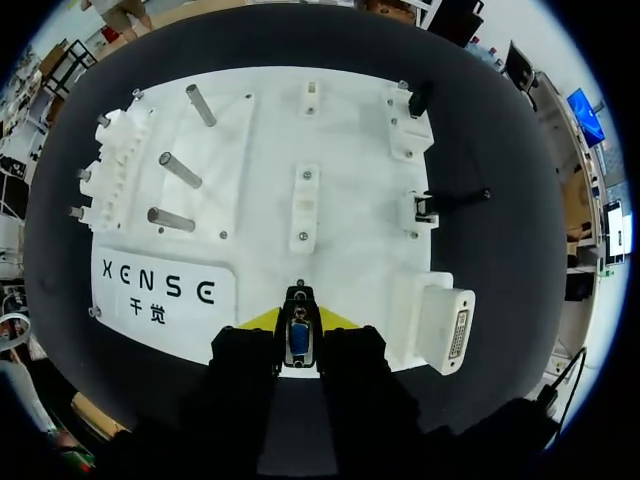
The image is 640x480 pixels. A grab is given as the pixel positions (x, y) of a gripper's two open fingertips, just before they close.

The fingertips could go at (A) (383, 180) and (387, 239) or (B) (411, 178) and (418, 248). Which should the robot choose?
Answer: B

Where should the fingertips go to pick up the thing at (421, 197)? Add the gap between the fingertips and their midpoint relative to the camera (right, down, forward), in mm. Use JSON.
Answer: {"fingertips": [[378, 180], [446, 246]], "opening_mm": 71, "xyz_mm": [74, -13, 132]}

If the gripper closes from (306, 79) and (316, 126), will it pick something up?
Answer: No

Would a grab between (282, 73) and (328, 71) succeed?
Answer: No

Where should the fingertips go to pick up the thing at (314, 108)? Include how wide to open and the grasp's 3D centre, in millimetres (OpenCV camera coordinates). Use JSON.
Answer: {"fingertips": [[288, 99], [332, 101]], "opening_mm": 35, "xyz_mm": [2, -106, 145]}

